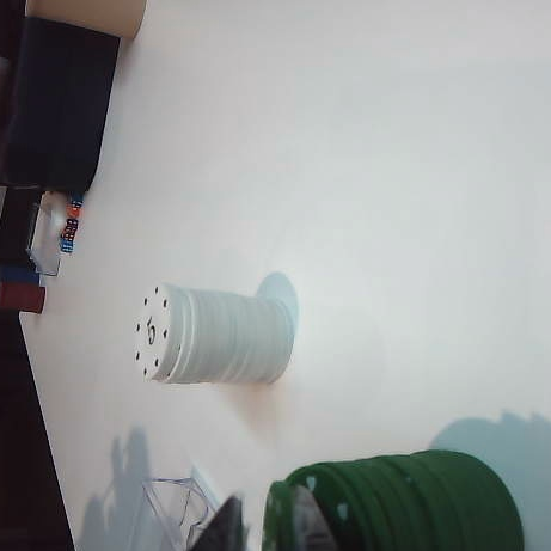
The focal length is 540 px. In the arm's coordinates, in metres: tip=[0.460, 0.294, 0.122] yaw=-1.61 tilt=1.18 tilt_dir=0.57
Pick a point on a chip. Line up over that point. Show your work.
Chip: pixel (280, 526)
Spot straight below the gripper: (417, 493)
Offset right in the image ≈ -0.028 m
Offset up in the image ≈ -0.008 m
Image right, in the arm's axes = (cos(yaw), sin(yaw)) = (cos(-1.61), sin(-1.61)) = (-0.039, -0.999)
Image up, in the arm's axes = (-sin(yaw), cos(yaw)) = (0.999, -0.039)
Move = offset right × image right + offset up × image up = -0.028 × (-0.039, -0.999) + (-0.008) × (0.999, -0.039) = (-0.007, 0.028) m
Target = tip + move = (0.460, 0.294) + (-0.007, 0.028) = (0.453, 0.322) m
Length of the move = √((-0.007)² + 0.028²) = 0.029 m
Lined up before moving (within 0.02 m)? 0.029 ≥ 0.02, so no
